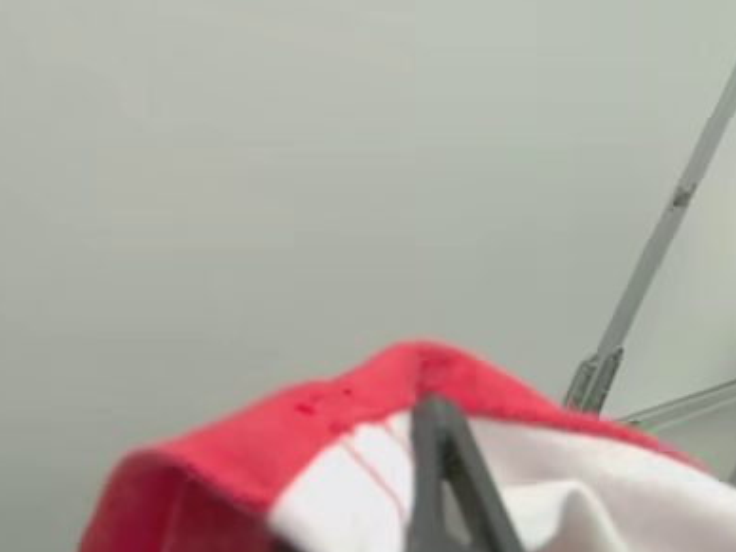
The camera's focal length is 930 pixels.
<question>depth check: point (621, 285) vs point (374, 154), which is farther</question>
<answer>point (621, 285)</answer>
<question>So how far away from us is point (607, 365) in this picture, in mm? Digits only.</question>
<answer>1324</answer>
<question>Depth of point (165, 158) from the viewer, in mm? Digits only.</question>
<answer>679</answer>
<question>Would point (188, 230) be more than 2000 millimetres from the camera in this shot? Answer yes or no.</question>
<answer>no</answer>
